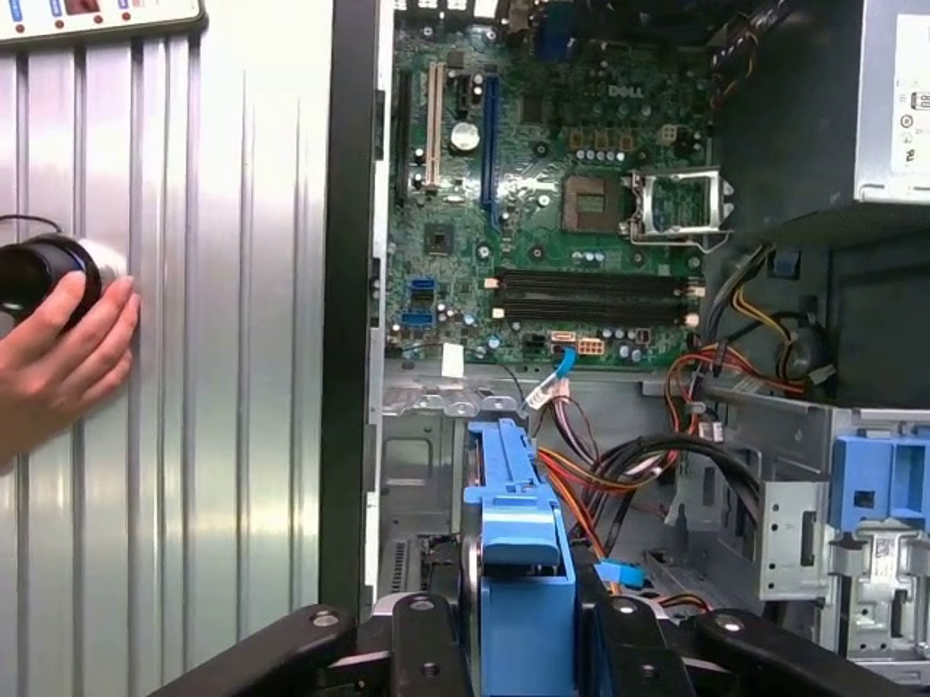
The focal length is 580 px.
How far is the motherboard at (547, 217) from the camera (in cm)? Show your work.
Physical span ≈ 22.6 cm
Opposite edges: (541, 362), (555, 56)
Span in the image = sqrt((555 - 541)^2 + (362 - 56)^2) = 306 px
Distance from the camera = focal length * physical span / span in the image = 580 * 22.6 / 306 = 42.8 cm
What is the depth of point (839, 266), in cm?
44.0
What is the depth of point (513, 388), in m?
0.430
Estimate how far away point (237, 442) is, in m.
0.432
